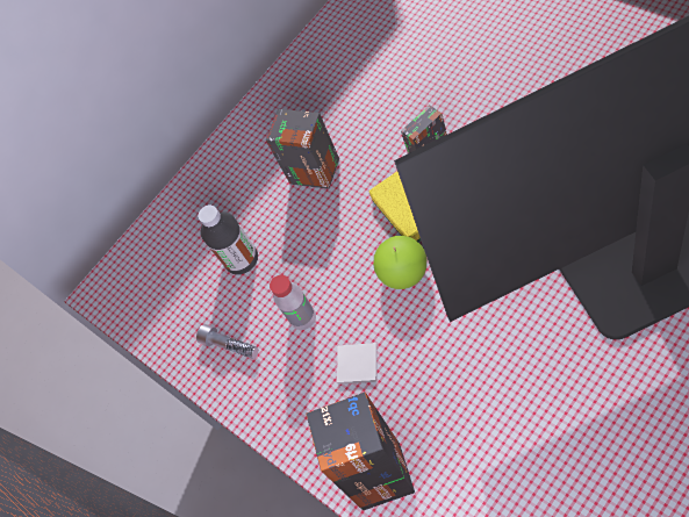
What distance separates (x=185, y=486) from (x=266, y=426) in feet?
3.614

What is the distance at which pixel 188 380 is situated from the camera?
1294mm

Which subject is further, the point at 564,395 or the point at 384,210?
the point at 384,210

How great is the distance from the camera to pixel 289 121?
1321mm

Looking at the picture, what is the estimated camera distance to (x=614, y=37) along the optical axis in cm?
140.2

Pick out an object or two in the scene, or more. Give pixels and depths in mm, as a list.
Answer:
- monitor (582, 187): 953 mm
- box (303, 148): 1303 mm

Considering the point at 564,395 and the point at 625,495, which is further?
the point at 564,395

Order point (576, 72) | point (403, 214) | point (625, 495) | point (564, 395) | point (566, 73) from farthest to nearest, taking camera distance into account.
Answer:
1. point (566, 73)
2. point (403, 214)
3. point (564, 395)
4. point (625, 495)
5. point (576, 72)

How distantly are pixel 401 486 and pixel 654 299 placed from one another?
1.425 feet

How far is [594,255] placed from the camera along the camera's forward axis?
3.992 feet

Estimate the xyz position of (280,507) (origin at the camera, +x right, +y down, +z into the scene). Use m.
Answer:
(-0.162, 0.631, 2.133)

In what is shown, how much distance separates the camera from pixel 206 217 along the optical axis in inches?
49.29

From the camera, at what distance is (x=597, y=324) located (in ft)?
3.827

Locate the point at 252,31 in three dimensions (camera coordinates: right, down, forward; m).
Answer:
(-0.181, -0.446, 1.659)

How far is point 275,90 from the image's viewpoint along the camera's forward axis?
1.532 metres

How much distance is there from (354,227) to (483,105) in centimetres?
30.1

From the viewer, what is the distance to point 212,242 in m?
1.277

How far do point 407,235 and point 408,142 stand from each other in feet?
0.495
